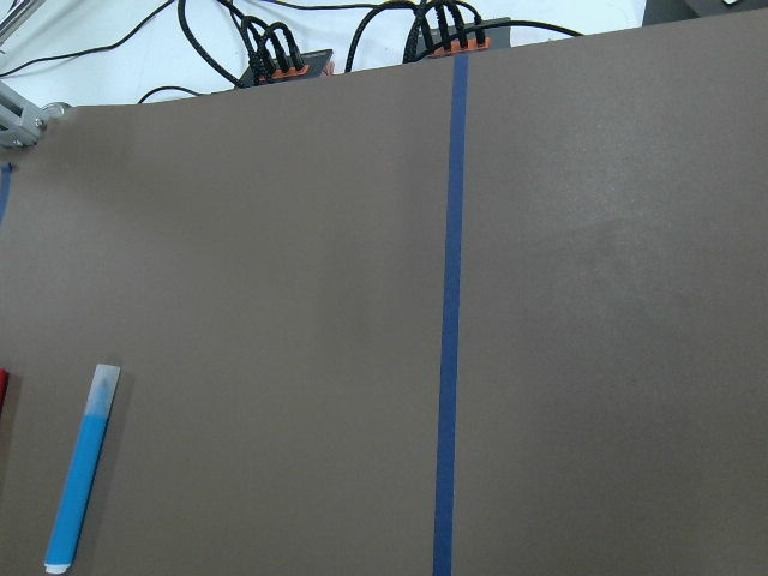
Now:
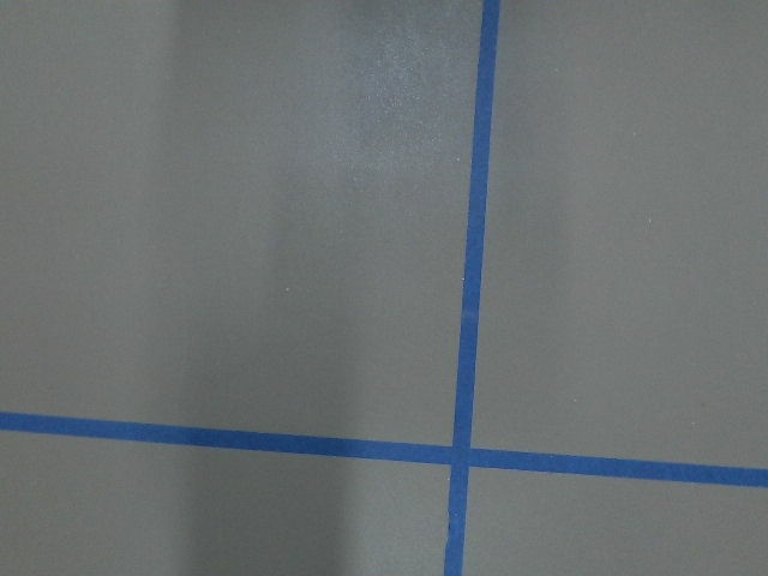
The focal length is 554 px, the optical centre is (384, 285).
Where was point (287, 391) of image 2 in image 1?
out of view
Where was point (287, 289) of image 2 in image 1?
out of view
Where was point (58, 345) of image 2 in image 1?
out of view
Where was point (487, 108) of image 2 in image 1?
out of view
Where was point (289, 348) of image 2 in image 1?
out of view
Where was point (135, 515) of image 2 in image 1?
out of view
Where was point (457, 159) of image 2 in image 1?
out of view
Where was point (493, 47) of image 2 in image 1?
out of view
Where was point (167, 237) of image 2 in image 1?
out of view
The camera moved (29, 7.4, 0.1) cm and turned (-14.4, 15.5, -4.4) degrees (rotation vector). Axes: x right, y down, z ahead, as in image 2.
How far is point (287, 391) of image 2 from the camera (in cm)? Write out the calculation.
Match in image 1: out of view, so can't triangulate
Estimated depth ≈ 31.3 cm
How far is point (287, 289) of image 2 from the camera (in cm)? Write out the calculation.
Match in image 1: out of view, so can't triangulate
Estimated depth ≈ 31.8 cm
